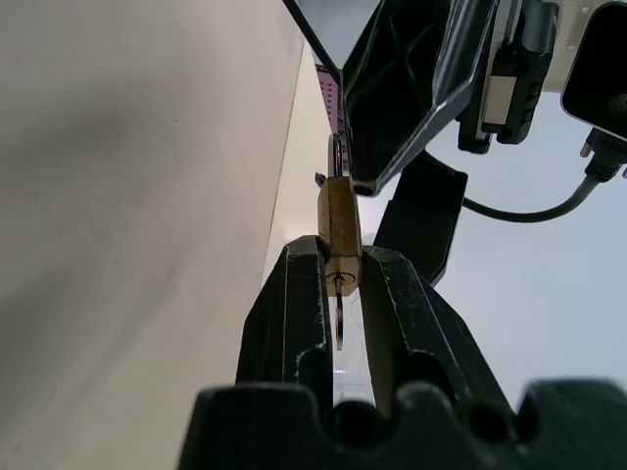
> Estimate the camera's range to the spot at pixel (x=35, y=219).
Approx. 0.144 m
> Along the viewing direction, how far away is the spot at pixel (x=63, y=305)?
Approx. 0.154 m
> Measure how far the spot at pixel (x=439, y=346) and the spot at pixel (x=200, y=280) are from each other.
Approx. 0.216 m
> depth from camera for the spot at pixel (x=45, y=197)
Approx. 0.148 m
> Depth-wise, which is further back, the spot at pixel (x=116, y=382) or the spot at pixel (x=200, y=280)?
The spot at pixel (x=200, y=280)
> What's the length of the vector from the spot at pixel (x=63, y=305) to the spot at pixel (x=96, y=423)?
Approx. 0.057 m
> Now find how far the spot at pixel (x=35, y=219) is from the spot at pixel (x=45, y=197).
Approx. 0.010 m
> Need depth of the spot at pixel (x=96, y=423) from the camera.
Approx. 0.168 m
